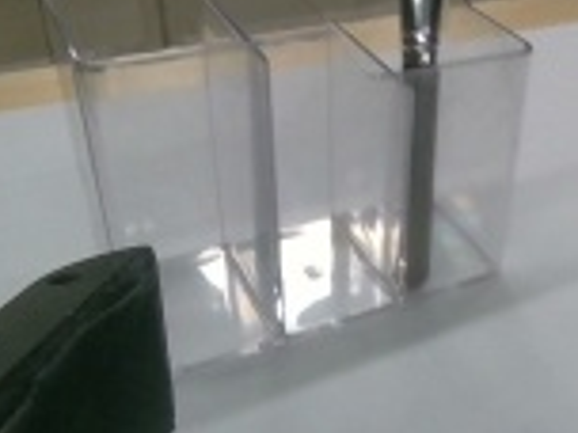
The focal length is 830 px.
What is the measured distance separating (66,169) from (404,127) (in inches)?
6.69

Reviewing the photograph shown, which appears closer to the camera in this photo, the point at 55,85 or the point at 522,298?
the point at 522,298

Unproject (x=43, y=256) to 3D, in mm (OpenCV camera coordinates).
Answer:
(-83, 14, 308)

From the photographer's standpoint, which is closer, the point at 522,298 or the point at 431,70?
the point at 431,70

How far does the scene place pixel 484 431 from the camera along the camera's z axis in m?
0.23

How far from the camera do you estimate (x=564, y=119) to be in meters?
0.38

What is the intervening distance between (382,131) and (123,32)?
78 millimetres

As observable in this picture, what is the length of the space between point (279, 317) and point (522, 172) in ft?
0.47

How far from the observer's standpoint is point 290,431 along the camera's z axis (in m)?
0.23

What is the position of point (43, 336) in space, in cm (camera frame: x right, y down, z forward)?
(-2.1, 1.1, 7.9)

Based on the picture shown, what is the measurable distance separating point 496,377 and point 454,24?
11.6cm

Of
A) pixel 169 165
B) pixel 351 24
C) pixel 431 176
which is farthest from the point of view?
pixel 351 24

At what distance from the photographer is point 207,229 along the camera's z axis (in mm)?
230

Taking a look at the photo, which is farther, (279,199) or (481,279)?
(481,279)

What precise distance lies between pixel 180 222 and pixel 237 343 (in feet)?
0.16

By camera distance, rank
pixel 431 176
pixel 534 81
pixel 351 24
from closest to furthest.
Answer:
1. pixel 431 176
2. pixel 351 24
3. pixel 534 81

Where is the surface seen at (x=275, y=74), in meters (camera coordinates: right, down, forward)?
(-0.002, -0.036, 0.212)

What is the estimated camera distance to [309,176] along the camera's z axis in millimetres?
233

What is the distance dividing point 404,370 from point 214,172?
8.4 cm

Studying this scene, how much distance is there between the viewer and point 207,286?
0.789 ft

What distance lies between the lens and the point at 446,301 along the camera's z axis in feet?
0.90

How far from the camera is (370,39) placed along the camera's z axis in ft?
0.91

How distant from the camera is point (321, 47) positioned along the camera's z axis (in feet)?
0.70
